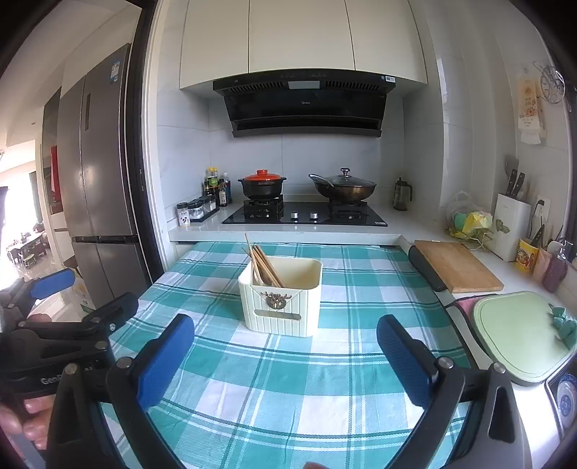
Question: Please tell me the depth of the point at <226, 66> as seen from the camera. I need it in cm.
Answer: Looking through the camera, the point at <226, 66> is about 77.6 centimeters away.

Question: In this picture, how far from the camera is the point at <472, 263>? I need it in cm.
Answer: From where the picture was taken, the point at <472, 263> is about 51.4 centimeters away.

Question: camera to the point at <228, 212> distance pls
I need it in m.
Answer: The camera sees the point at <228, 212> at a depth of 1.178 meters.

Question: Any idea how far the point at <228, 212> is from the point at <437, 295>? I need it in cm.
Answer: Measured in 3D, the distance from the point at <228, 212> to the point at <437, 295> is 104.8 centimeters.

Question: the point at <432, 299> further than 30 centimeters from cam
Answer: Yes.

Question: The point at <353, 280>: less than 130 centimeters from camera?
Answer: Yes.

